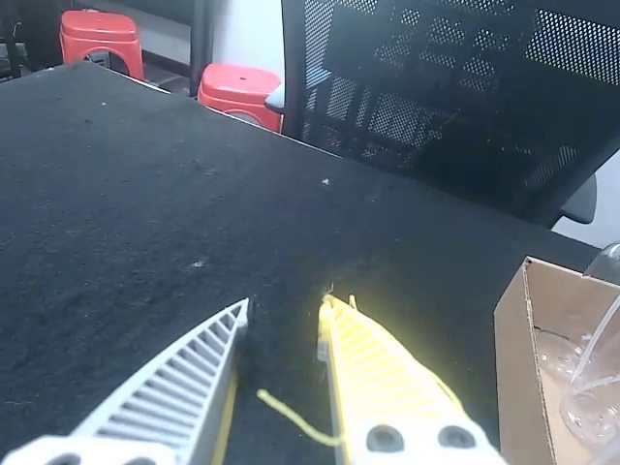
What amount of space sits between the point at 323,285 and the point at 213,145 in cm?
20.6

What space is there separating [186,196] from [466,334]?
24.0 cm

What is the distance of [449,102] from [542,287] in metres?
0.341

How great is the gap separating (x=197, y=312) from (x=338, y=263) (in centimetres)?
11.5

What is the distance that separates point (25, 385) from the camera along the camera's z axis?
21.9 centimetres

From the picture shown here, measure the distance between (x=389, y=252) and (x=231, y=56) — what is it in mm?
1998

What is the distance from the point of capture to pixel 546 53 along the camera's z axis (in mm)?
492

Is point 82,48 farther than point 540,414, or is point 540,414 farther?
point 82,48

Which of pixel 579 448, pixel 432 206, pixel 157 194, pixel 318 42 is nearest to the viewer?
pixel 579 448

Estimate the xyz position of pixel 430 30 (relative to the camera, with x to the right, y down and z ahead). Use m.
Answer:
(0.156, -0.234, 0.525)

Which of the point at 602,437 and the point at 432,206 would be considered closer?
the point at 602,437

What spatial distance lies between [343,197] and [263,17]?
1.775 meters

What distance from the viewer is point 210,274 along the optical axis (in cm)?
30.2

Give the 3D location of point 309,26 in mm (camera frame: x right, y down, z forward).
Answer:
(14, -265, 583)

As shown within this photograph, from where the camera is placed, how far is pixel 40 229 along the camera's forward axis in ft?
1.005

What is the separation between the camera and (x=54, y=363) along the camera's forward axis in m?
0.231

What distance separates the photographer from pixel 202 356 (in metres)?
0.096

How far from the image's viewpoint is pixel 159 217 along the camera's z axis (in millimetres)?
340

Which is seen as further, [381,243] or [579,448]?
[381,243]

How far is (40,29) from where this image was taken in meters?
2.029

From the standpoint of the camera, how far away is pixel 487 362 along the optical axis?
285 millimetres

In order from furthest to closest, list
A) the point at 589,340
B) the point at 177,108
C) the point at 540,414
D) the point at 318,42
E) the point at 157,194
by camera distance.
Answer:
the point at 318,42
the point at 177,108
the point at 157,194
the point at 589,340
the point at 540,414

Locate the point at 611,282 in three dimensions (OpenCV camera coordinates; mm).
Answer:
(186, 32, 262)
